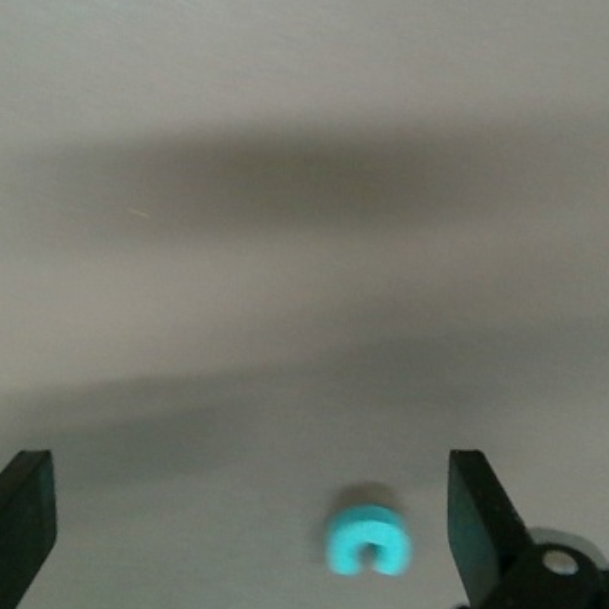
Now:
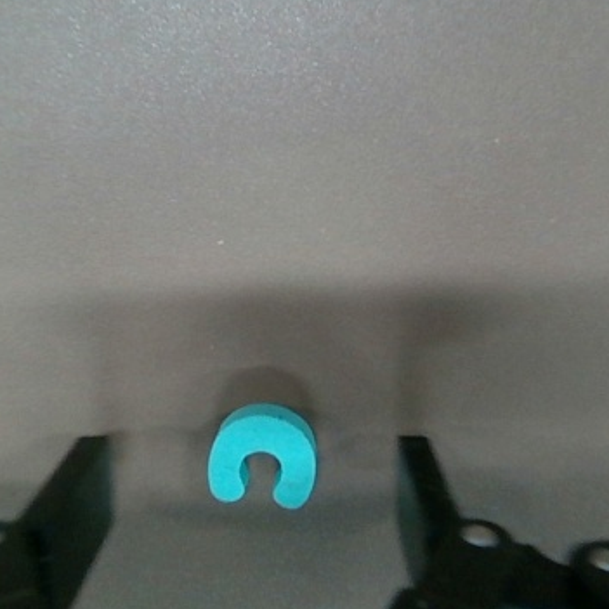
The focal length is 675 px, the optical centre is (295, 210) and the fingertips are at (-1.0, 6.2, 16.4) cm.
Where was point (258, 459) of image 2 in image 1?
[368, 548]
